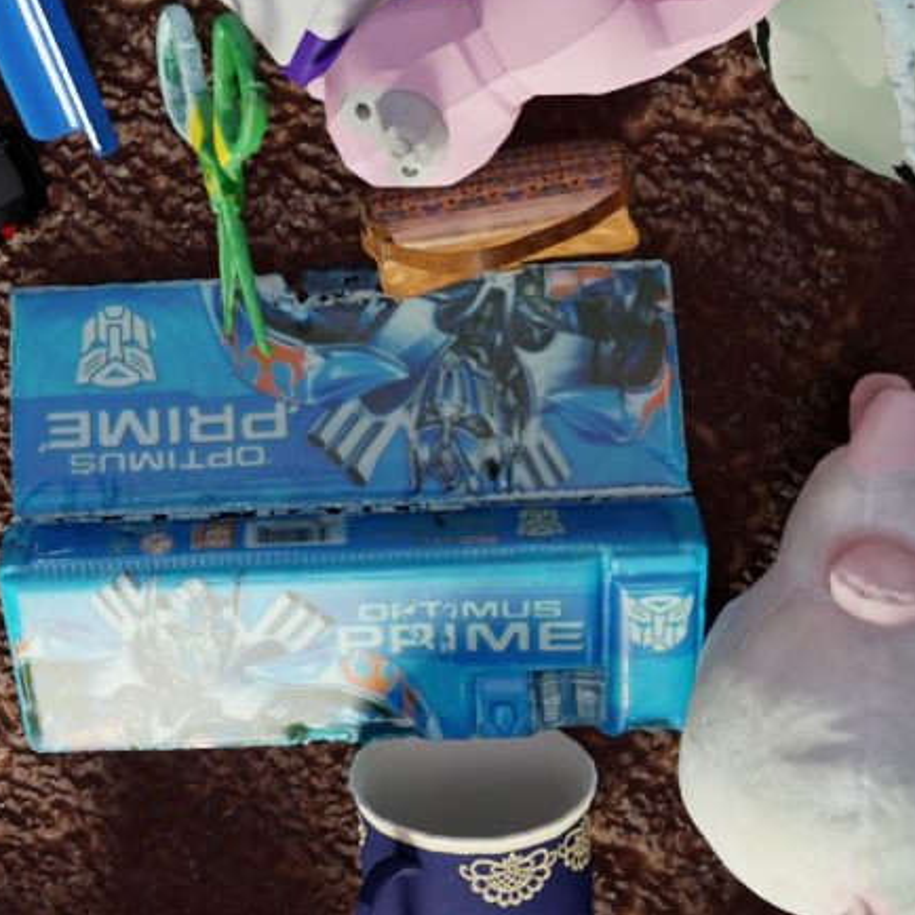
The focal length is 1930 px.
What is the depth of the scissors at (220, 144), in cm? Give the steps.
Opposite edges: (182, 6), (269, 355)
Actual size parallel to the image plane ≈ 12.3 cm
Size in pixels = √((269 - 182)² + (355 - 6)²) = 360 px
Depth = focal length · actual size / size in pixels = 1930 · 12.3 / 360 = 65.9 cm
